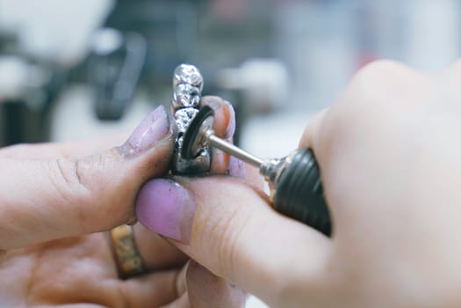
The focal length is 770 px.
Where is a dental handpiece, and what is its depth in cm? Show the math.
Position in the image: (276, 172)
Opposite edges: (190, 124), (330, 219)
Size in the image = sqrt((330 - 190)^2 + (219 - 124)^2) = 169 px
True size: about 4.1 cm
Distance from the camera = focal length * true size / size in the image = 770 * 4.1 / 169 = 18.7 cm
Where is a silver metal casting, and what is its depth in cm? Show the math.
Position in the image: (186, 115)
Opposite edges: (184, 64), (190, 172)
Size in the image = sqrt((190 - 184)^2 + (172 - 64)^2) = 108 px
True size: about 3.0 cm
Distance from the camera = focal length * true size / size in the image = 770 * 3.0 / 108 = 21.4 cm
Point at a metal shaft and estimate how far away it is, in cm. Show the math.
Position in the image: (233, 150)
Opposite edges: (205, 135), (261, 165)
Size in the image = sqrt((261 - 205)^2 + (165 - 135)^2) = 64 px
True size: about 1.6 cm
Distance from the camera = focal length * true size / size in the image = 770 * 1.6 / 64 = 19.2 cm
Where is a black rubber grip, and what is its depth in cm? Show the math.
Position in the image: (303, 193)
Opposite edges: (292, 156), (323, 233)
Size in the image = sqrt((323 - 292)^2 + (233 - 156)^2) = 83 px
True size: about 2.0 cm
Distance from the camera = focal length * true size / size in the image = 770 * 2.0 / 83 = 18.6 cm
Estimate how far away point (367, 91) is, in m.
0.18
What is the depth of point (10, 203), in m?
0.21
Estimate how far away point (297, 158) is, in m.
0.19
